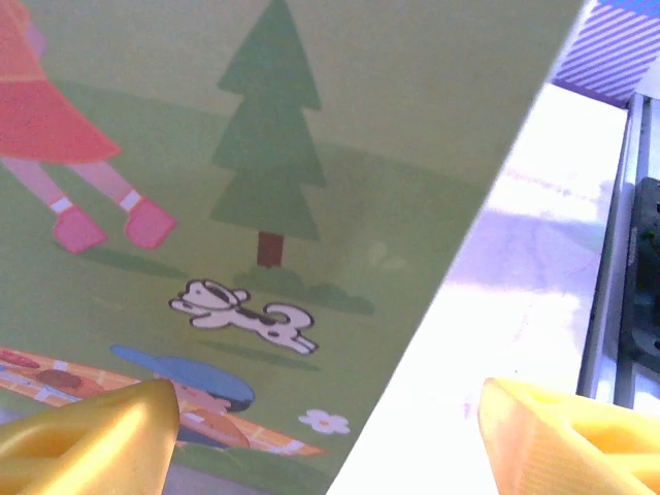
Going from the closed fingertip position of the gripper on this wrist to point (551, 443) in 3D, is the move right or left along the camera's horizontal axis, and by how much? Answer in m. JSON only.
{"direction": "right", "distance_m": 0.036}

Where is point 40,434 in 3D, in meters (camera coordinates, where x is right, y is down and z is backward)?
(-0.049, 0.032, -0.069)

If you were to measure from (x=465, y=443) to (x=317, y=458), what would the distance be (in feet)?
0.33

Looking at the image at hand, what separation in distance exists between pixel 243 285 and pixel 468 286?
0.21 m

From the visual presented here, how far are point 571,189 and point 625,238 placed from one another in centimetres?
5.7

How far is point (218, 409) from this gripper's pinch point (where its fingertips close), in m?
0.03

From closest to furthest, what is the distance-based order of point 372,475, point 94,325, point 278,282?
point 278,282
point 94,325
point 372,475

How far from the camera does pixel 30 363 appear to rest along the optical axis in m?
0.11

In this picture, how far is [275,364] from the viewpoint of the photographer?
0.08m

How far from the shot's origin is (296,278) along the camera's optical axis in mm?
60

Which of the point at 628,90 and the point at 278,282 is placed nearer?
the point at 278,282

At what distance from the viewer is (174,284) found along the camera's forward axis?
0.221ft

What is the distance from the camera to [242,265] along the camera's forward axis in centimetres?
6.1

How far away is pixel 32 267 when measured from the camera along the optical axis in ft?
0.24

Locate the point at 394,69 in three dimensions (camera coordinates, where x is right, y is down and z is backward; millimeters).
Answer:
(7, -17, -38)

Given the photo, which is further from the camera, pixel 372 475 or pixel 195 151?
pixel 372 475

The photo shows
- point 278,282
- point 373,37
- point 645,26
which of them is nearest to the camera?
point 373,37

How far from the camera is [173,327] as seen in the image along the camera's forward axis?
77mm

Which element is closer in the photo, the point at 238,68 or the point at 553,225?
the point at 238,68

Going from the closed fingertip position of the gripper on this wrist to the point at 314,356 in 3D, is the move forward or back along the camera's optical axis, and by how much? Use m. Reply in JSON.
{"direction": "back", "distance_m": 0.019}

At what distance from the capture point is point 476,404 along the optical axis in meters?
0.20

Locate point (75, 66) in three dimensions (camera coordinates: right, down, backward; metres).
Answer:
(-0.028, -0.020, -0.044)

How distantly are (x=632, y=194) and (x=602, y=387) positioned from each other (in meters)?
0.21

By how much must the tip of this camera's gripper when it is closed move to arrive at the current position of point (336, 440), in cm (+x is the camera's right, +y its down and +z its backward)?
(0.2, 1.3, -0.9)

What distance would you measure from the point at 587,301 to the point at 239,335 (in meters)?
0.25

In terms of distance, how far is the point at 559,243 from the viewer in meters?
0.28

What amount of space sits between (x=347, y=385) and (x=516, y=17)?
65 millimetres
